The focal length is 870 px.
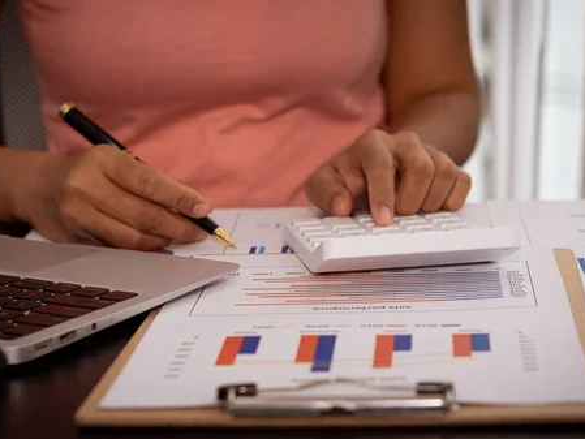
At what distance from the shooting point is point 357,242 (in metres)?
0.64

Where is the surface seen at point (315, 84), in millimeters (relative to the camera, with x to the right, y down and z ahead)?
(27, -159, 1023)

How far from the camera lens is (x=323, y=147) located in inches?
41.7

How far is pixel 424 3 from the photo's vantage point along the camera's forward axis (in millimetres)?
1094

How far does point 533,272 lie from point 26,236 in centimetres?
47

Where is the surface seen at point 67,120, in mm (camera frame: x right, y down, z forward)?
(-216, -95, 838)

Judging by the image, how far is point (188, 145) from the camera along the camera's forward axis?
3.32 feet

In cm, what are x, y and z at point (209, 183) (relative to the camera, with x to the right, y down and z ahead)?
(-10, -4, 102)

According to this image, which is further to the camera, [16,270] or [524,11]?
[524,11]

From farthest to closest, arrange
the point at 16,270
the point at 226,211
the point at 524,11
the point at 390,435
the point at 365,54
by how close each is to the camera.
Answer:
the point at 524,11
the point at 365,54
the point at 226,211
the point at 16,270
the point at 390,435

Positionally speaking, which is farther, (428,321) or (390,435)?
(428,321)

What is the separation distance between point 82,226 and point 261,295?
214 mm

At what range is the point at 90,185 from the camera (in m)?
0.75

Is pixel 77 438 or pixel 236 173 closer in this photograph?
pixel 77 438

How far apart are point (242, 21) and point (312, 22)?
0.08 m

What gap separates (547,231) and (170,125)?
0.47 m

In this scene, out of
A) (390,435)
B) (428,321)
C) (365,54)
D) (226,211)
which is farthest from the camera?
(365,54)

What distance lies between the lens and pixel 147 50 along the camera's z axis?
973 millimetres

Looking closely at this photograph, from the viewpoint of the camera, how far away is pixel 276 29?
100 cm

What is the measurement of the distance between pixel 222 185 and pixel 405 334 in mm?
538

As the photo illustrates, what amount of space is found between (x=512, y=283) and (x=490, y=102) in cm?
118

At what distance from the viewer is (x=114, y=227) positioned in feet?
2.40

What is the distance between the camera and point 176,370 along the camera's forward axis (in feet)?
1.61
